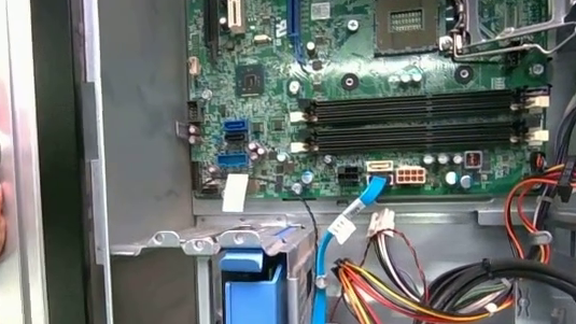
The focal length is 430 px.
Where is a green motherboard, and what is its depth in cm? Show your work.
Pixel: (329, 84)
Edge pixels: (190, 77), (548, 77)
Size in pixels = 548 - 190 = 358 px
Physical size ≈ 24.7 cm
Depth = focal length * physical size / size in pixels = 430 * 24.7 / 358 = 29.7 cm
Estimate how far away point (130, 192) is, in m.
0.253
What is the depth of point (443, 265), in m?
0.306
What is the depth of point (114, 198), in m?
0.236
